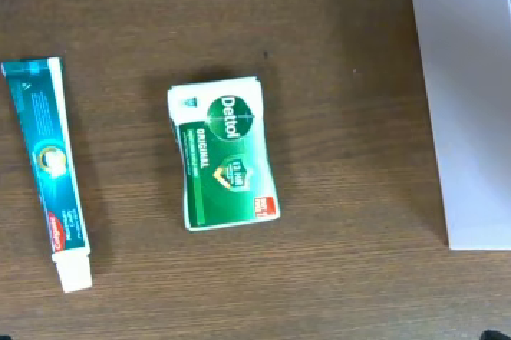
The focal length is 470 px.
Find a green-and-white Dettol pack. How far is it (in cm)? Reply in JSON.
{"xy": [216, 108], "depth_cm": 27.3}
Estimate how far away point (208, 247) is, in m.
0.292
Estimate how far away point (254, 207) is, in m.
0.269
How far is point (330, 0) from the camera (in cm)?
32.2
